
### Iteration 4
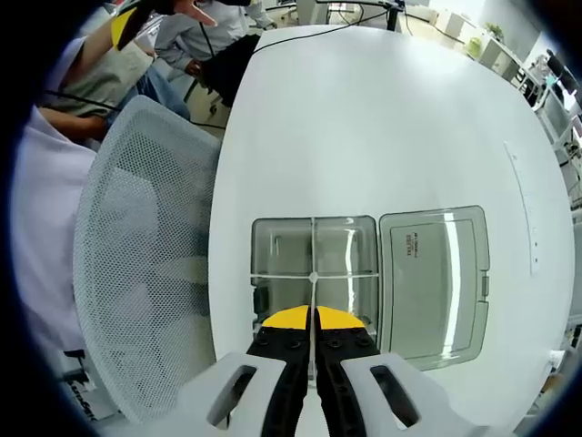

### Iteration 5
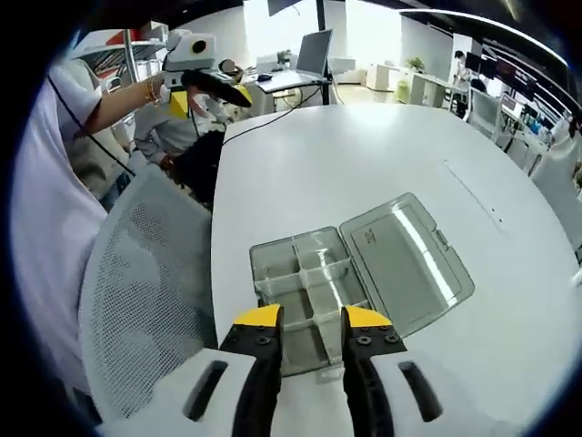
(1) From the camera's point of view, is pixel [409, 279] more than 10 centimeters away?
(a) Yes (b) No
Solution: a
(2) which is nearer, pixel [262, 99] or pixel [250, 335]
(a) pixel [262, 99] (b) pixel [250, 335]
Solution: b
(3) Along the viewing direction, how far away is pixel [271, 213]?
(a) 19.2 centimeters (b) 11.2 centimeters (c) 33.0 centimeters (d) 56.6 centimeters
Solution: c
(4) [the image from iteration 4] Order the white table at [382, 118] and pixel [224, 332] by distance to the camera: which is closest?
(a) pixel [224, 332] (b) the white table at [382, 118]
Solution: a
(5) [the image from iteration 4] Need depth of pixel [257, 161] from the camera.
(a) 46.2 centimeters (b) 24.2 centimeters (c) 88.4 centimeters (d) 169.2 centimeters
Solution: b
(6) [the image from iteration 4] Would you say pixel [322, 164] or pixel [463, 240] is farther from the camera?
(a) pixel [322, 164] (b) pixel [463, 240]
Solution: a
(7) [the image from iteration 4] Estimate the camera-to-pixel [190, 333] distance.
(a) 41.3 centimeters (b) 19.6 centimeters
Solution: b
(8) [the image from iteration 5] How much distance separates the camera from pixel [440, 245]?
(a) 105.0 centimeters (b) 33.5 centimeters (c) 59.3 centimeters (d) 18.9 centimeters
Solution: d
